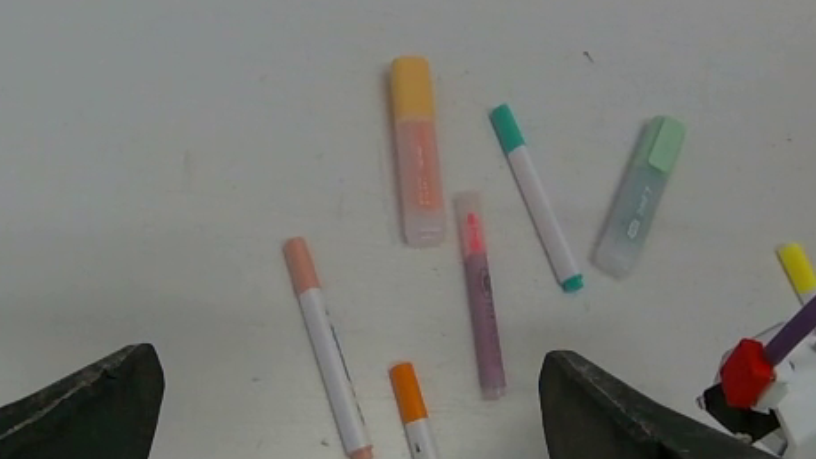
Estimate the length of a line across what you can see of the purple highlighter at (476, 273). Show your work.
Physical span ≈ 12.0 cm
Endpoints: (465, 192), (494, 396)
Span in pixels = √((494 - 465)² + (396 - 192)²) = 206 px
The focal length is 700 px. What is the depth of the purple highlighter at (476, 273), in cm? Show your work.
Distance from the camera = focal length × physical span / span in pixels = 700 × 12.0 / 206 = 40.8 cm
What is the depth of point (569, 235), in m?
0.42
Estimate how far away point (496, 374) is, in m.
0.37
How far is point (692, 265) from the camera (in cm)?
42.6
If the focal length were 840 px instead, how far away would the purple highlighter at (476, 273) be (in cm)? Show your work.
Distance from the camera = focal length × physical span / span in pixels = 840 × 12.0 / 206 = 48.9 cm
